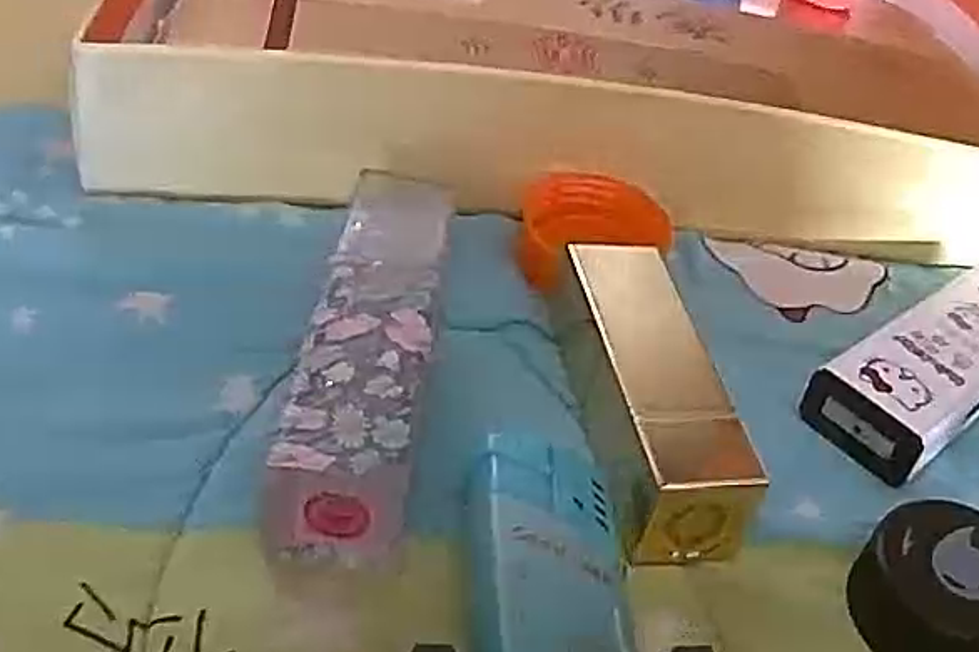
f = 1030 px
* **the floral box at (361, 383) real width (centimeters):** 1.9
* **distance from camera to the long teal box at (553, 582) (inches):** 5.2
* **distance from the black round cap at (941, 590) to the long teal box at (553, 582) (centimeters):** 5.9
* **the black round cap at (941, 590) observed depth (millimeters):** 145
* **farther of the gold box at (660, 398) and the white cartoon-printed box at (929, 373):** white cartoon-printed box
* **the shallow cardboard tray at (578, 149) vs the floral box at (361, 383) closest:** floral box
